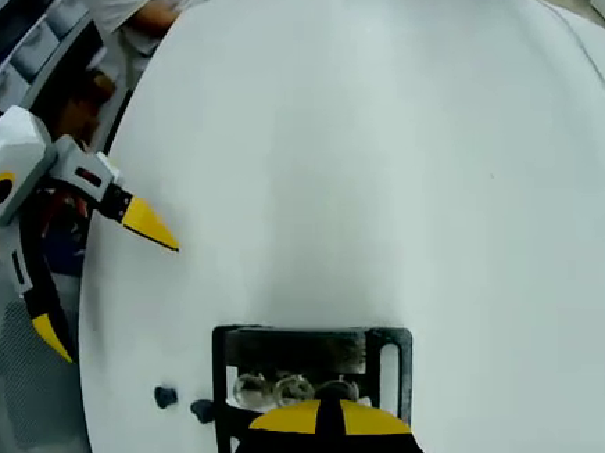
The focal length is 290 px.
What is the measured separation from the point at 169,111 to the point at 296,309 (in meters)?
0.256

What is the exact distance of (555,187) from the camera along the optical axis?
0.178 metres

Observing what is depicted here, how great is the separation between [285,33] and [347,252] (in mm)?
271

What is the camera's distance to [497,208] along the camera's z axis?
0.185 metres

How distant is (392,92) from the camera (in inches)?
9.26

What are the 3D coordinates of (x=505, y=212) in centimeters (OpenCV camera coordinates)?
(15.0, -1.5, 18.2)

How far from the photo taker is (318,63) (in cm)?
26.5

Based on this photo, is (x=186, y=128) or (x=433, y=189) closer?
(x=433, y=189)

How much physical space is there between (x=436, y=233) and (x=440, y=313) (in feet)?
0.183

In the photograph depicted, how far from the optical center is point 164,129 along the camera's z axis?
0.281m

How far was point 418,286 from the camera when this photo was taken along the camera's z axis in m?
0.181

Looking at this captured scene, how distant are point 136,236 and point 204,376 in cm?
14.2

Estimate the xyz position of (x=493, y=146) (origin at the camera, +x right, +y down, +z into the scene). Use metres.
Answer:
(0.154, -0.072, 0.201)

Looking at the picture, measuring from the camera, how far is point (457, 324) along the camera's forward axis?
167 millimetres

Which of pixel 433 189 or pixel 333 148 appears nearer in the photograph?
pixel 433 189

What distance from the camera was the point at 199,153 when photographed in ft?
0.842

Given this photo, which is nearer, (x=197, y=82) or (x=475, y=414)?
(x=475, y=414)

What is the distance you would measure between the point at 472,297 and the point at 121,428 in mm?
325

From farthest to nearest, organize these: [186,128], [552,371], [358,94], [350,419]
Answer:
[186,128] > [358,94] > [552,371] > [350,419]

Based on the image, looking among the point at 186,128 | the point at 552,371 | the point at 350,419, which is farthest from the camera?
the point at 186,128

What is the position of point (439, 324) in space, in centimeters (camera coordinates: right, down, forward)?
(8.9, 6.3, 17.0)

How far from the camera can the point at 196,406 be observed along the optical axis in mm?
175

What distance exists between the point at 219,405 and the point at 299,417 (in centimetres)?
13.0
